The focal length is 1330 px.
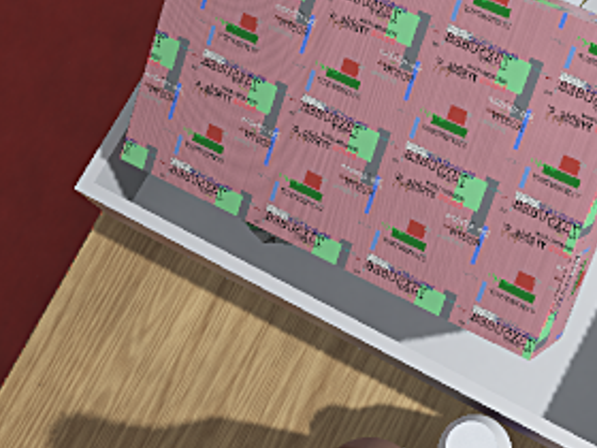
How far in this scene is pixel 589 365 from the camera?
2.913ft

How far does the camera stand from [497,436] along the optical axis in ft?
2.606

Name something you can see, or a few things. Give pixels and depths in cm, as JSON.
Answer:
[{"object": "box", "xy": [393, 107], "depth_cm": 78.6}]

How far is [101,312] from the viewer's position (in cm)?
96.2

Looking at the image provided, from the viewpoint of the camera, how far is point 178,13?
2.783ft
